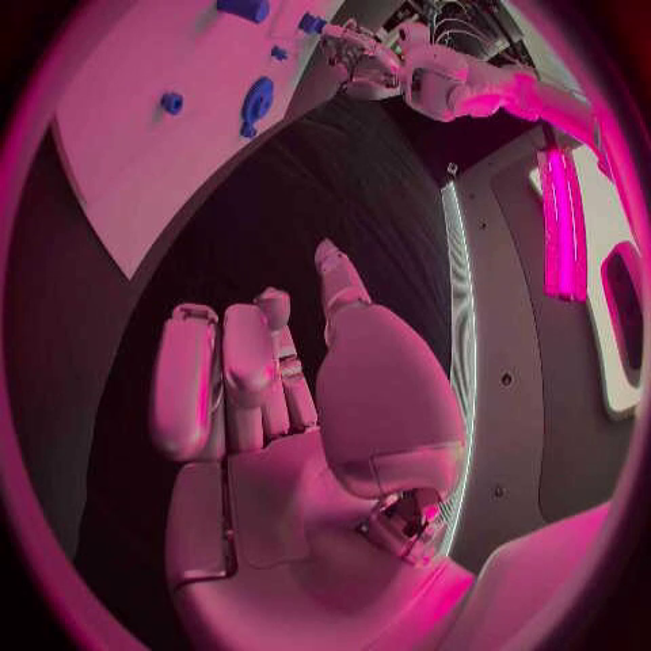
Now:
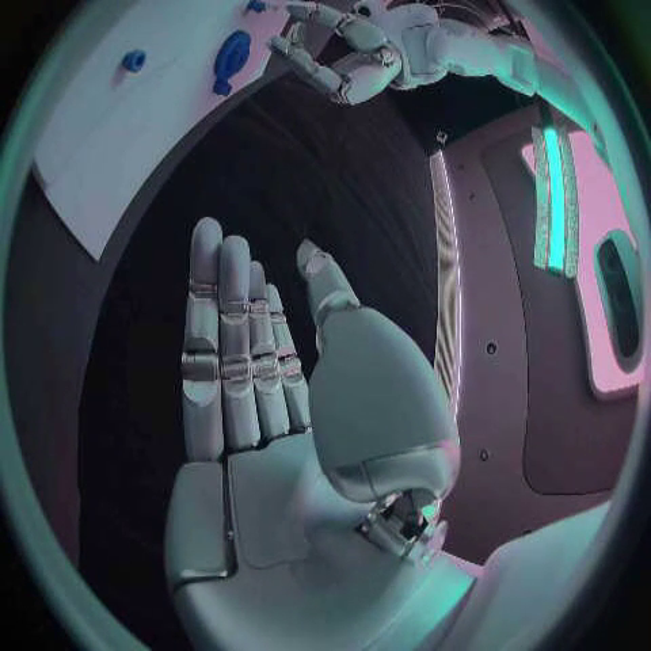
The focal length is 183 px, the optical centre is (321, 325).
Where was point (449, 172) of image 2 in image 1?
[461, 203]
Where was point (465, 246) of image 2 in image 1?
[478, 275]
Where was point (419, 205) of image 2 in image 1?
[432, 237]
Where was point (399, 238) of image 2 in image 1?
[413, 271]
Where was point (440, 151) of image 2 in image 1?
[451, 182]
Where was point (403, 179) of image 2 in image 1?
[416, 212]
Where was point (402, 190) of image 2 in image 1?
[415, 223]
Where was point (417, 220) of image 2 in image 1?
[430, 252]
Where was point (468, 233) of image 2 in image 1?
[481, 263]
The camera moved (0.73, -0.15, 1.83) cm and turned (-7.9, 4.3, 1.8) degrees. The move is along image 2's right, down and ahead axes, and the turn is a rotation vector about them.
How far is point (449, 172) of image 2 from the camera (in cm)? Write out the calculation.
Match in image 1: (461, 203)
Lens distortion: too large to triangulate
Depth: about 186.7 cm
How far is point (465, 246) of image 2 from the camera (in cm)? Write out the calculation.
Match in image 1: (478, 275)
Lens distortion: too large to triangulate
Depth: about 159.4 cm
